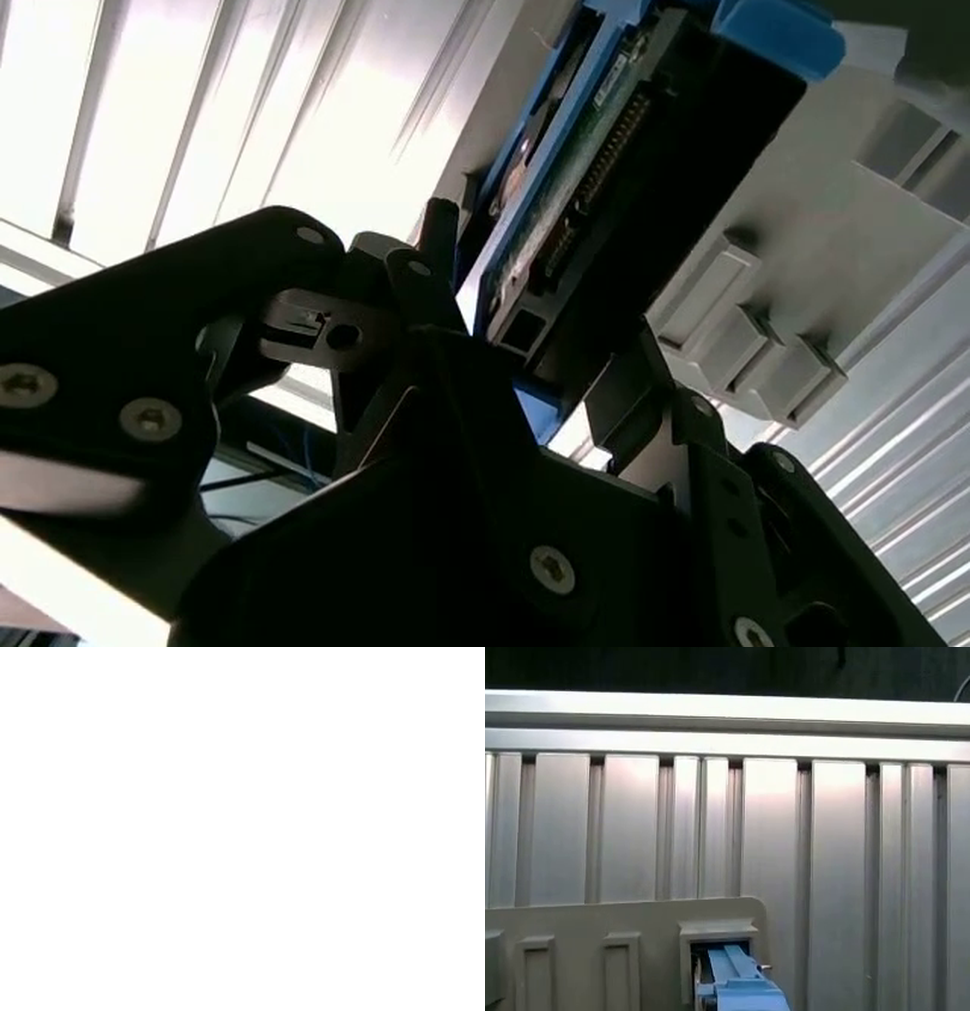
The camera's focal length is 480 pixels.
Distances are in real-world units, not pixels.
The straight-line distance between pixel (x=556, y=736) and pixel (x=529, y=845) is 2.5 inches.
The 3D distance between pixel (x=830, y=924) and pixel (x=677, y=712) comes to 5.8 inches.
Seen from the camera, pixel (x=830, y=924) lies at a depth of 10.5 inches.
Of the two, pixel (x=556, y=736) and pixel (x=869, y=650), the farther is pixel (x=869, y=650).
